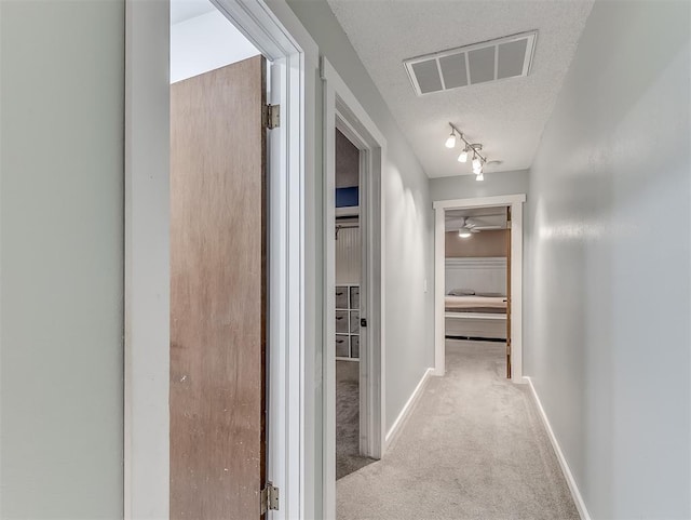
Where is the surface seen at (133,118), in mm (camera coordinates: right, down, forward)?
(-434, -289, 732)

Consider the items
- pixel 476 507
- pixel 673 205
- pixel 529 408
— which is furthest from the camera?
pixel 529 408

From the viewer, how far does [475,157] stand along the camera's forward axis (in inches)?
136

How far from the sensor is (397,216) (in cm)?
293

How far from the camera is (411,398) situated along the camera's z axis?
3279 millimetres

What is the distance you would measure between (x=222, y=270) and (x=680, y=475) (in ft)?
4.99

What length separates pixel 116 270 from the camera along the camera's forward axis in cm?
71

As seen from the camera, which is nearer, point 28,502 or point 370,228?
point 28,502

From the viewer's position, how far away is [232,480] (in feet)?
4.59

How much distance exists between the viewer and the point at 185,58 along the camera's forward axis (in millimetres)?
1669

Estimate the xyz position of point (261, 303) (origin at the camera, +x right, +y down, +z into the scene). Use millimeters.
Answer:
(-323, 167, 1380)

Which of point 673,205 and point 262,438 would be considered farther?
point 262,438

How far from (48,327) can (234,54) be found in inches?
53.3

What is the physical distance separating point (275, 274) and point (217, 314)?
11.6 inches

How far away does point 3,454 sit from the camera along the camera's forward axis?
551 mm

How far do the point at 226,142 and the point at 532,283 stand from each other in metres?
3.36

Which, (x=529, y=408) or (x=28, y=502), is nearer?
(x=28, y=502)

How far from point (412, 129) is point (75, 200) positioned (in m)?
2.80

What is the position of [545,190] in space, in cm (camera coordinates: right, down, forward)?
(166, -57, 297)

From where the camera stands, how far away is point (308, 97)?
56.2 inches

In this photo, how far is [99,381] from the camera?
683 millimetres

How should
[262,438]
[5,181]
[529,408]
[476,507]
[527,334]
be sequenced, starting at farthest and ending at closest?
[527,334] → [529,408] → [476,507] → [262,438] → [5,181]

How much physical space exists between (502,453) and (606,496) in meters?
1.00
